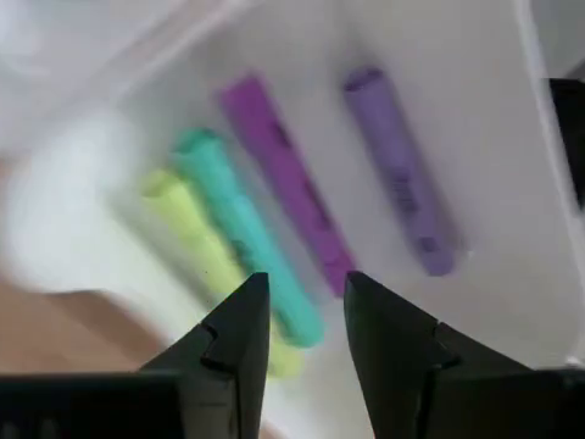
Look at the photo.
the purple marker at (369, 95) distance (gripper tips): 3.7 inches
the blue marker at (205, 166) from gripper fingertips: 2.7 inches
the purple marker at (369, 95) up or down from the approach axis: up
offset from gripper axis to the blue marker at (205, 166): 1.4 inches to the left and 0.9 inches up
